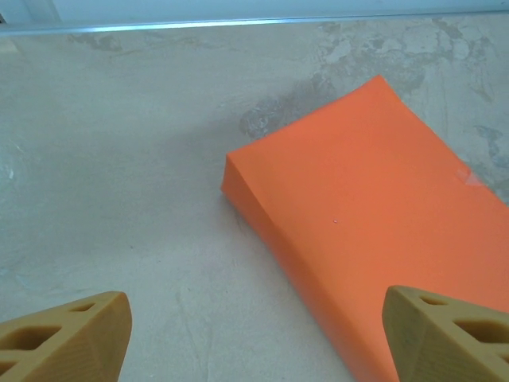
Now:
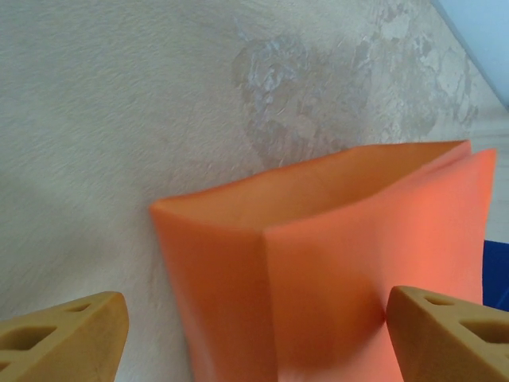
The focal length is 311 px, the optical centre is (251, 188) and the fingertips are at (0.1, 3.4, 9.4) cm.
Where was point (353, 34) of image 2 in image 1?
[305, 75]
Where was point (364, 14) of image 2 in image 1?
[308, 62]
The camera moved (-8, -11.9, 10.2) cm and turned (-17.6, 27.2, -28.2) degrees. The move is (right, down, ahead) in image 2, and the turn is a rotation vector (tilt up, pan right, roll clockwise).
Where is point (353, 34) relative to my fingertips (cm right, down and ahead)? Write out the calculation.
Same point in image 1: (305, 75)
Lens distortion: small
With the camera's turn undone = (305, 75) rotated by (17.6, -27.2, 28.2) degrees = (238, -36)
Parallax in x = 238 − 353 = -115 px
Pixels from centre = 238 − 251 = -13 px
Depth = (focal length × move right − pixels from centre × move ahead) / parallax = (311 × (-8) − (-13) × 10.2) / (-115) = (-2488 − (-132.6)) / (-115) = -2355.4 / (-115) = 20.5 cm
Right of the camera ≈ 6.8 cm
Down from the camera ≈ -10.3 cm
Offset = (right, down, depth) − fingertips = (6.8, -10.3, 20.5) − (0.1, 3.4, 9.4) = (6.7, -13.7, 11.1) cm
Between the fingers? no
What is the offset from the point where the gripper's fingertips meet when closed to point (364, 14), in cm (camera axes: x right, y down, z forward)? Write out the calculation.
Same point in image 1: (308, 62)
Lens distortion: small
With the camera's turn undone = (308, 62) rotated by (17.6, -27.2, 28.2) degrees = (248, -48)
Parallax in x = 248 − 364 = -116 px
Pixels from centre = 248 − 251 = -3 px
Depth = (focal length × move right − pixels from centre × move ahead) / parallax = (311 × (-8) − (-3) × 10.2) / (-116) = (-2488 − (-30.6)) / (-116) = -2457.4 / (-116) = 21.2 cm
Right of the camera ≈ 7.8 cm
Down from the camera ≈ -12.0 cm
Offset = (right, down, depth) − fingertips = (7.8, -12.0, 21.2) − (0.1, 3.4, 9.4) = (7.7, -15.4, 11.8) cm
Between the fingers? no
